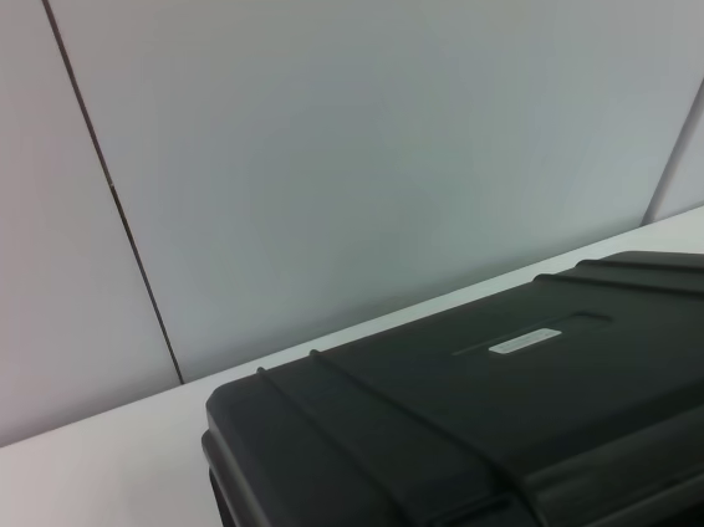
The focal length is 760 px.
Q: Estimate how far from the lens the surface at column 136, row 229 is.
A: 40.2 cm
Q: The surface at column 343, row 241 — depth?
A: 47.8 cm
Q: The surface at column 449, row 261: less than 33 cm from camera? Reply YES or NO.
A: NO
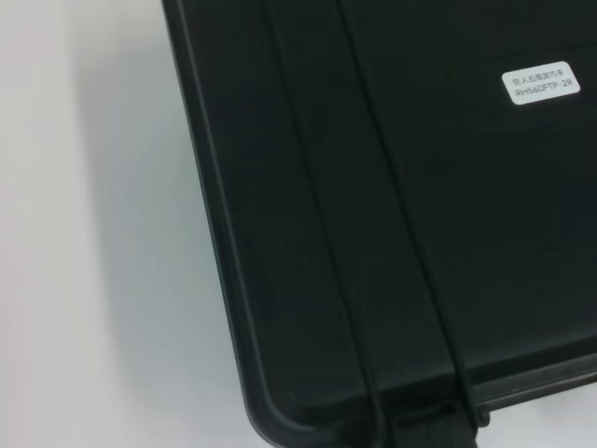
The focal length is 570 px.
Q: Estimate how far from the lens the surface at column 167, row 397 is.
A: 28.5 cm
Q: The surface at column 541, row 135 — depth?
A: 21.1 cm
Q: The surface at column 72, row 304: less than 20 cm from camera? Reply YES or NO.
A: NO
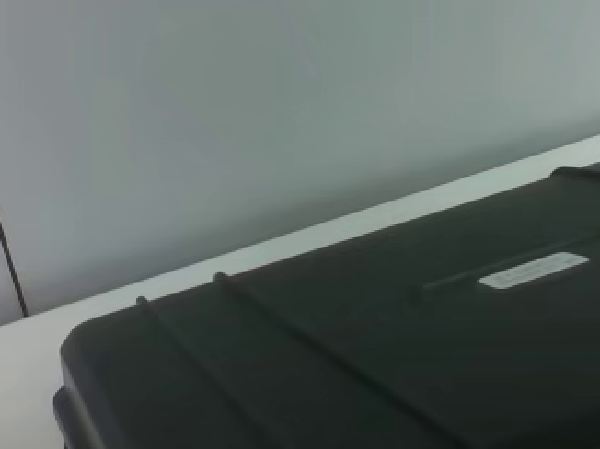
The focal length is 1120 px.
Q: Estimate how far from the lens the surface at column 304, row 28 is.
A: 44.2 cm
Q: The surface at column 505, row 170 — depth?
A: 57.0 cm
Q: The surface at column 24, row 284: less than 29 cm from camera? Reply YES or NO.
A: NO
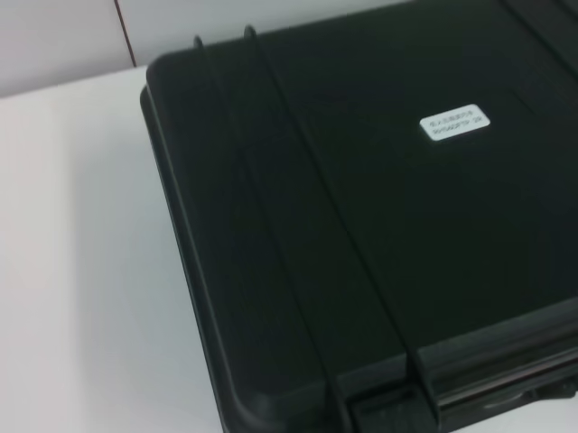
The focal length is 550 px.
Q: Estimate how far from the lens the surface at column 411, row 353 is.
A: 22.9 cm
Q: The surface at column 444, row 89 — depth?
A: 28.8 cm
Q: The surface at column 146, row 366: less than 18 cm from camera? Reply YES or NO.
A: NO
